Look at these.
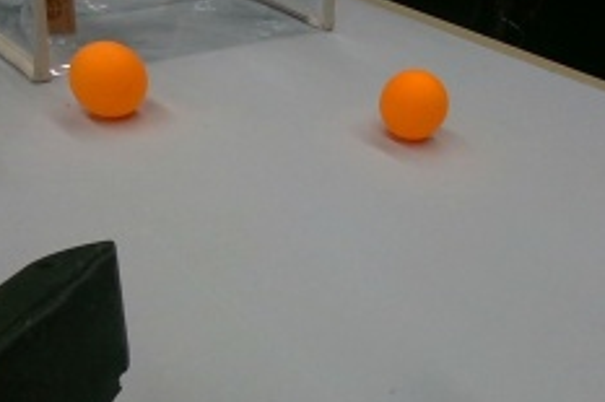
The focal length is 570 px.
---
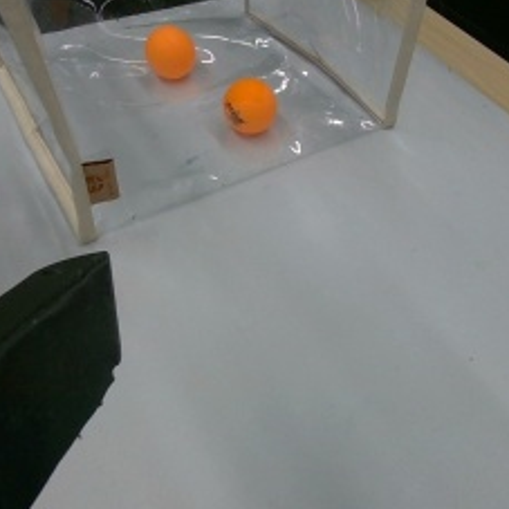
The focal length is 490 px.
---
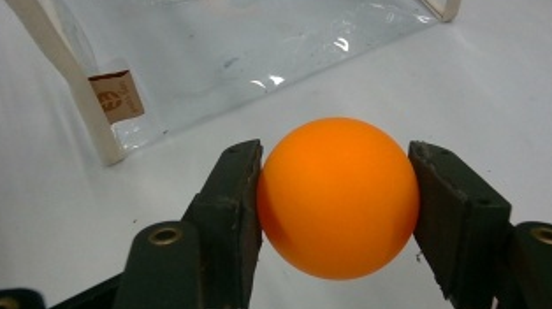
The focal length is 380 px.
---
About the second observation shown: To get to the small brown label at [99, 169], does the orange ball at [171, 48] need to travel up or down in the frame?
down

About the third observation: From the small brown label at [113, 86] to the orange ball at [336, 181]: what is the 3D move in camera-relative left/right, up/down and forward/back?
right by 9.1 cm, down by 3.4 cm, back by 10.0 cm

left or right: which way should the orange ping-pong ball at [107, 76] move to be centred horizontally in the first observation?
right

